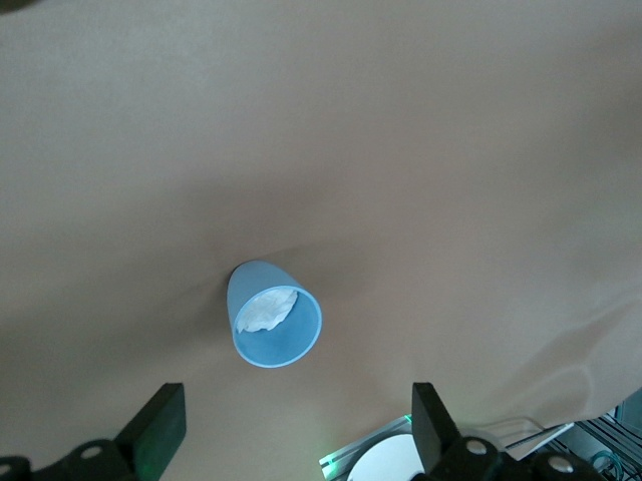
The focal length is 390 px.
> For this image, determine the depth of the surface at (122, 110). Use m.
~0.331 m
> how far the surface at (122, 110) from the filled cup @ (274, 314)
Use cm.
~22.8 cm
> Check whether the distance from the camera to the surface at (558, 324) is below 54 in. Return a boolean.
True
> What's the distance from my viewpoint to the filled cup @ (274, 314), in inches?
~15.2 in
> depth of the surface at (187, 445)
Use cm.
~45.3 cm
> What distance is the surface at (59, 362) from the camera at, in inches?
~14.6 in
